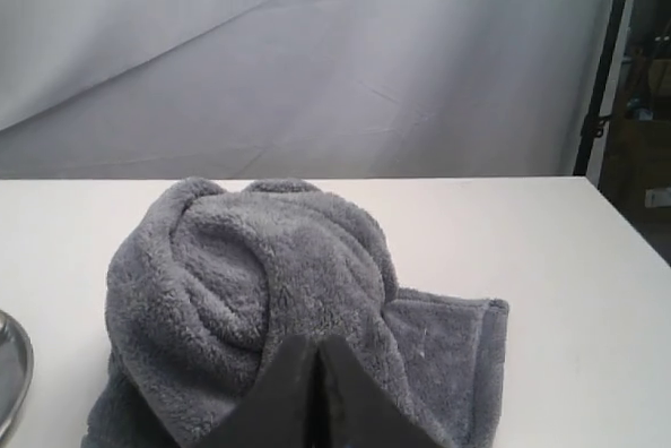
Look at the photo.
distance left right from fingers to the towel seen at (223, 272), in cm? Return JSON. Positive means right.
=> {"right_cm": -5.0}
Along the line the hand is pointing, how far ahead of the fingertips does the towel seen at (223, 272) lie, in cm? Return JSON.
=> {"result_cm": 20.4}
